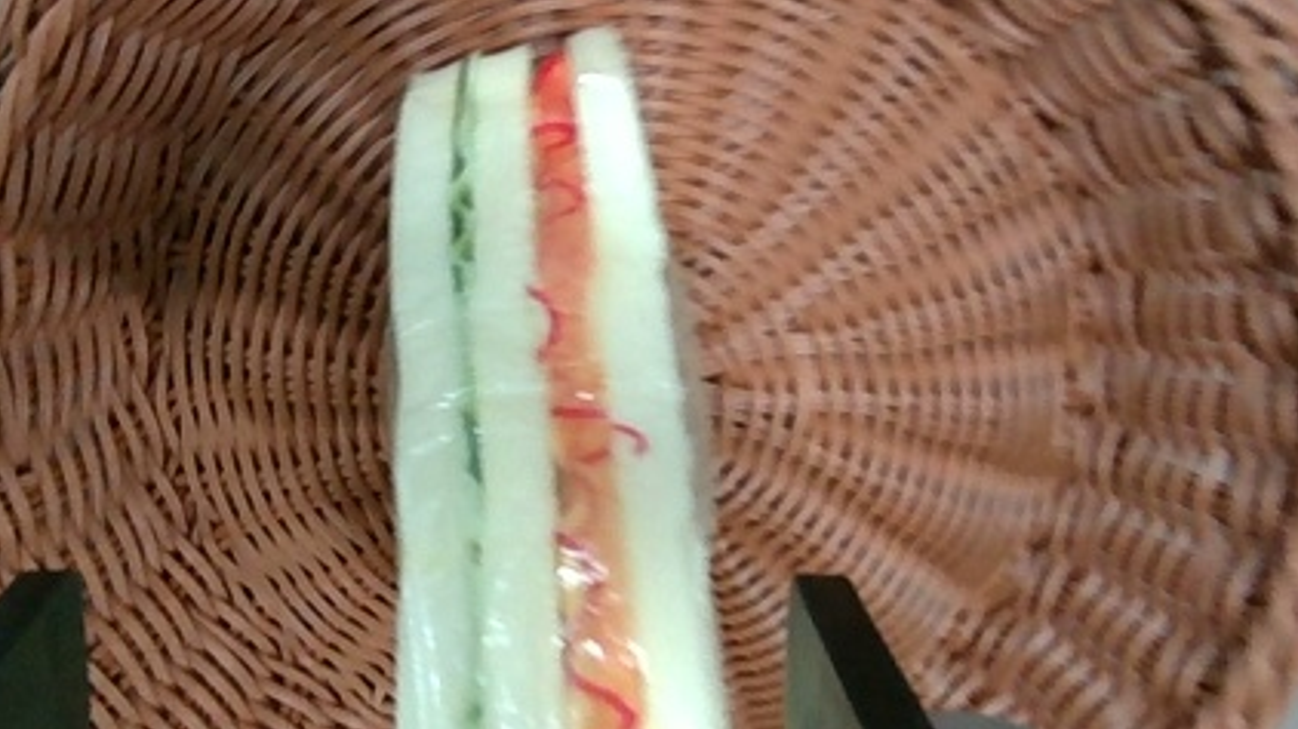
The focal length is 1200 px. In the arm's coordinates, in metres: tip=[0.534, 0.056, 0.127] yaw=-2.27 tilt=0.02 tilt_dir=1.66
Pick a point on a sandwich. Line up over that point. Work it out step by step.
Sandwich: at (558, 441)
Going straight down, the gripper lands at: (460, 502)
Gap right in the picture ≈ 0.016 m
Gap up in the picture ≈ 0.008 m
Picture right, in the arm's axes = (cos(yaw), sin(yaw)) = (cos(-2.27), sin(-2.27)) = (-0.644, -0.765)
Picture up, in the arm's axes = (-sin(yaw), cos(yaw)) = (0.765, -0.644)
Move = gap right × picture right + gap up × picture up = 0.016 × (-0.644, -0.765) + 0.008 × (0.765, -0.644) = (-0.004, -0.017) m
New position = tip + move = (0.534, 0.056) + (-0.004, -0.017) = (0.530, 0.039) m
Distance to move = √((-0.004)² + (-0.017)²) = 0.017 m
Lined up already (within 0.02 m)? 0.017 < 0.02, so yes
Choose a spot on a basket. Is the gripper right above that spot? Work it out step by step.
Basket: at (161, 256)
Going straight down, the gripper lands at: (460, 502)
Gap right in the picture ≈ -0.074 m
Gap up in the picture ≈ 0.023 m
Picture right, in the arm's axes = (cos(yaw), sin(yaw)) = (cos(-2.27), sin(-2.27)) = (-0.644, -0.765)
Picture up, in the arm's axes = (-sin(yaw), cos(yaw)) = (0.765, -0.644)
Move = gap right × picture right + gap up × picture up = -0.074 × (-0.644, -0.765) + 0.023 × (0.765, -0.644) = (0.065, 0.042) m
New position = tip + move = (0.534, 0.056) + (0.065, 0.042) = (0.599, 0.098) m
Distance to move = √(0.065² + 0.042²) = 0.077 m
Lined up (within 0.02 m)? 0.077 ≥ 0.02, so no
